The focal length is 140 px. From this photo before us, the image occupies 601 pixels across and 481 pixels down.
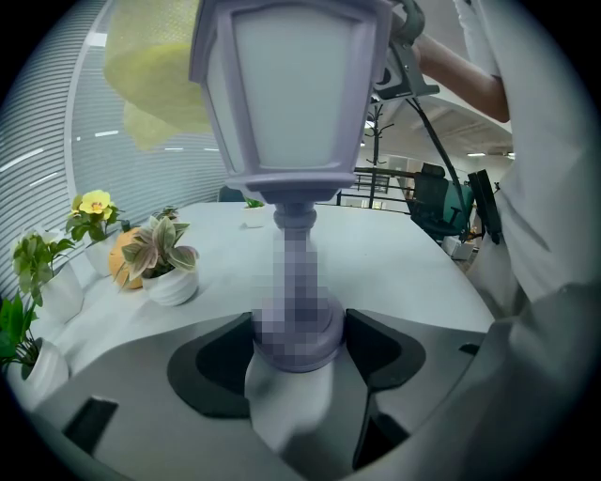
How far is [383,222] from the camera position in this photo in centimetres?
34.7

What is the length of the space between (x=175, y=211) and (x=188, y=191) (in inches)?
22.90

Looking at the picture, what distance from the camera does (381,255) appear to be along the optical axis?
204 mm

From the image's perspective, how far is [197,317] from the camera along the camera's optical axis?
4.29 inches

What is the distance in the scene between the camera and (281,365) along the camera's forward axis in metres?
0.087

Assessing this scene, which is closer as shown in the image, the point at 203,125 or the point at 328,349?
the point at 328,349

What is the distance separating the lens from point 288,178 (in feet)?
0.176

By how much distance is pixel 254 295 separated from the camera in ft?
0.455

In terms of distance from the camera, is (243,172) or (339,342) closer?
(243,172)

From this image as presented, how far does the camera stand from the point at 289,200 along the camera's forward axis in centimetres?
6.5

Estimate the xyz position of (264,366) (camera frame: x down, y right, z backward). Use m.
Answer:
(0.086, -0.025, -0.077)

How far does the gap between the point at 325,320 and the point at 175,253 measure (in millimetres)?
132

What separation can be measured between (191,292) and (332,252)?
19.3 centimetres

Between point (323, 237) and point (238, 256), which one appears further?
point (323, 237)

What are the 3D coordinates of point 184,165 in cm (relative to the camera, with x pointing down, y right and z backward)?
(-43.2, -66.1, -61.4)

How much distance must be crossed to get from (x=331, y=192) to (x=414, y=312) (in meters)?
0.142

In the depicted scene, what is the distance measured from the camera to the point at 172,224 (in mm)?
116
